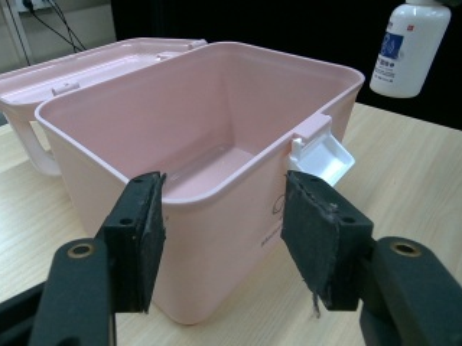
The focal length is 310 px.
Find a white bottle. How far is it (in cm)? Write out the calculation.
Pixel: (419, 20)
Edges: (385, 38), (433, 57)
Apparent size = √((433 − 385)² + (57 − 38)²) = 52 px
Physical size ≈ 3.1 cm
Depth = focal length × physical size / apparent size = 310 × 3.1 / 52 = 18.5 cm
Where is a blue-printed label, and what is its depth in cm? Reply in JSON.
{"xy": [393, 39], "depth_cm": 19.5}
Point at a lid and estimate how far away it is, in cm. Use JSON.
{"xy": [15, 90], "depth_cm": 32.7}
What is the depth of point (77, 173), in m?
0.205
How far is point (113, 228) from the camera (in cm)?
7.2
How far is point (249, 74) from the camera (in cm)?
33.3
